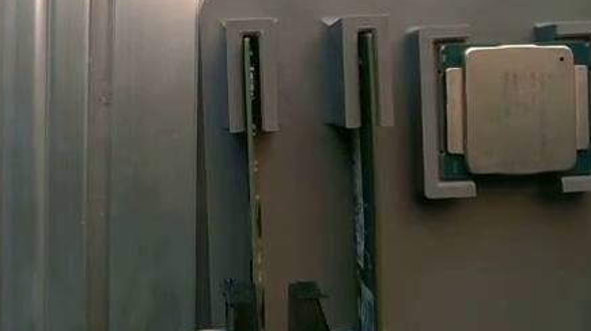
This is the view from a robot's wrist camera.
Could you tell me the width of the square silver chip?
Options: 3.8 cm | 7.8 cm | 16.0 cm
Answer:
3.8 cm
